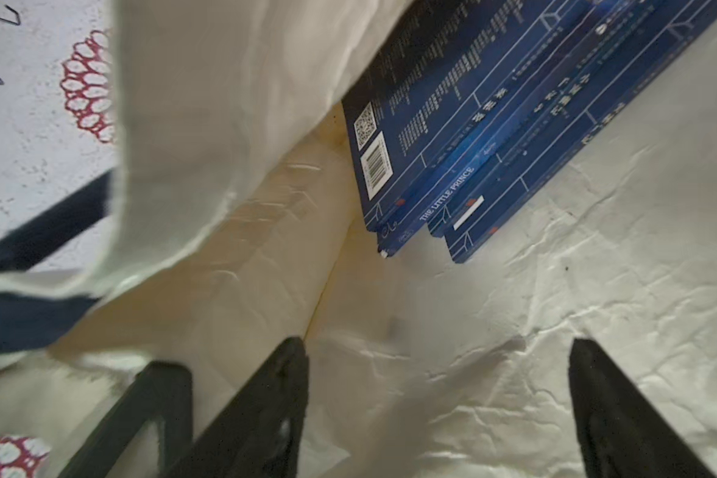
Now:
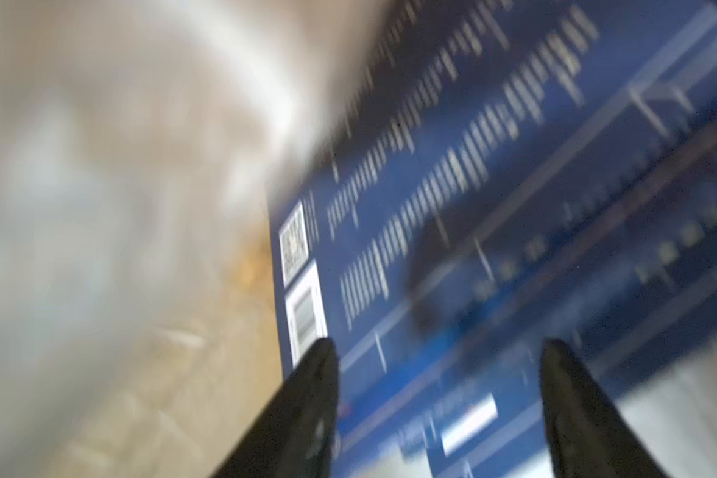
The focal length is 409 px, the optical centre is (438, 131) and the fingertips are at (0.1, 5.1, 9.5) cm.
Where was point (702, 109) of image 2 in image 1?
[568, 22]
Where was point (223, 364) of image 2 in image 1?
[329, 183]
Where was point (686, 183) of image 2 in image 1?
[561, 53]
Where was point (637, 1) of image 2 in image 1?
out of view
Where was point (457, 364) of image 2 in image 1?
[463, 161]
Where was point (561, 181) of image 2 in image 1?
[510, 60]
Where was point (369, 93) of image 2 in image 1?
[417, 30]
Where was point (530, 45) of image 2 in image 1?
out of view
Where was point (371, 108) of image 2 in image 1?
[418, 38]
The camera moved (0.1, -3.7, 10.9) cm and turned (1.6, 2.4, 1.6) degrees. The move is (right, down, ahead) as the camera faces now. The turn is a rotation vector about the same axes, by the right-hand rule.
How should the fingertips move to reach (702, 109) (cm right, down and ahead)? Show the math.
In image 1: (568, 22)
Lens distortion: small
Corrected for the turn = (568, 22) rotated by (-1.6, -2.4, -1.6) degrees = (546, 32)
Shift in x = 546 − 702 = -156 px
Pixels from centre = 546 − 438 = 108 px
Depth = (focal length × move right − pixels from centre × move ahead) ÷ shift = (409 × 0.1 − 108 × 10.9) ÷ (-156) = (40.9 − 1177.2) ÷ (-156) = -1136.3 ÷ (-156) = 7.3 cm
Right of the camera = (x − centre x) × depth ÷ focal length = (702 − 438) × 7.3 ÷ 409 = 4.7 cm
Down from the camera = (y − centre y) × depth ÷ focal length = (109 − 131) × 7.3 ÷ 409 = -0.4 cm
Offset = (right, down, depth) − fingertips = (4.7, -0.4, 7.3) − (0.1, 5.1, 9.5) = (4.6, -5.5, -2.2) cm
If I closed now, would that point be between the fingertips? no
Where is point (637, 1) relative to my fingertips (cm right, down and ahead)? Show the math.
In image 1: out of view, so can't triangulate
Depth by eye ≈ 9.0 cm
Right of the camera ≈ 4.4 cm
Down from the camera ≈ -2.7 cm
Offset = (right, down, depth) − fingertips = (4.4, -2.7, 9.0) − (0.1, 5.1, 9.5) = (4.3, -7.8, -0.5) cm
If I closed now, would that point be between the fingertips? no
